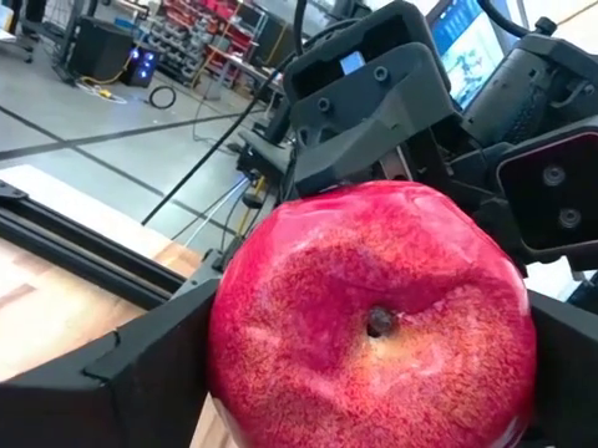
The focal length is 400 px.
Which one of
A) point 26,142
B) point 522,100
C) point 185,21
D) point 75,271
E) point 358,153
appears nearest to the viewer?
point 358,153

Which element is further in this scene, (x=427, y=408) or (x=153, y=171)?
(x=153, y=171)

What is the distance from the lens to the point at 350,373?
0.077 meters

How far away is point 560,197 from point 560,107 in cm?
7.0

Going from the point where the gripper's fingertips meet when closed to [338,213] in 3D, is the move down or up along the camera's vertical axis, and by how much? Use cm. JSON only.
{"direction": "up", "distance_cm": 2.2}

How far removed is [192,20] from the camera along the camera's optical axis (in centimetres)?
475.4

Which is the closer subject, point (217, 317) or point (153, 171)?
point (217, 317)

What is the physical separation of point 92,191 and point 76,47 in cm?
212.7

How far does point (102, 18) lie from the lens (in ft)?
13.804

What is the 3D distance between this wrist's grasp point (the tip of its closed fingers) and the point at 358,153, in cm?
3.9

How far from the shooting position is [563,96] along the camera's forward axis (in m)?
0.196

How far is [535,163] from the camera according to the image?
0.514 feet

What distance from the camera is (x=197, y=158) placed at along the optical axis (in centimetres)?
366.3

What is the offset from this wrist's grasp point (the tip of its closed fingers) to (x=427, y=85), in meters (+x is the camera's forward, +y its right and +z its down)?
(0.029, 0.027, -0.068)

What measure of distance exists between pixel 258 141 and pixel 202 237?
1667 mm

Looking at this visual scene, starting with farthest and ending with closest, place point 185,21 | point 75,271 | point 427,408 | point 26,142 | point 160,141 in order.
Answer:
point 185,21 > point 160,141 > point 26,142 > point 75,271 > point 427,408

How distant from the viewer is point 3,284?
17.30 inches

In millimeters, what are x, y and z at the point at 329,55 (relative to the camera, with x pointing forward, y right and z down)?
(163, 13, -68)

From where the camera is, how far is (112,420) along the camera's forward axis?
0.061 m

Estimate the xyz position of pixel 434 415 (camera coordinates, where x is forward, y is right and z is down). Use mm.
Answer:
(71, 25, 35)

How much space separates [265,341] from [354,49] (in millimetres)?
127

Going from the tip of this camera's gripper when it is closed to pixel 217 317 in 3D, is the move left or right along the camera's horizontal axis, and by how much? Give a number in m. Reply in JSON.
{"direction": "left", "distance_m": 0.035}

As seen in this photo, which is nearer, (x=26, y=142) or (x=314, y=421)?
(x=314, y=421)

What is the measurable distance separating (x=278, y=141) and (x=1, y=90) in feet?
9.516

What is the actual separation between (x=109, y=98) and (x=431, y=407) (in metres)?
4.409

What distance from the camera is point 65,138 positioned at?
2781 mm

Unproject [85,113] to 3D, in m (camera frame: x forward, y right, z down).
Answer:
(3.319, -1.693, -0.877)
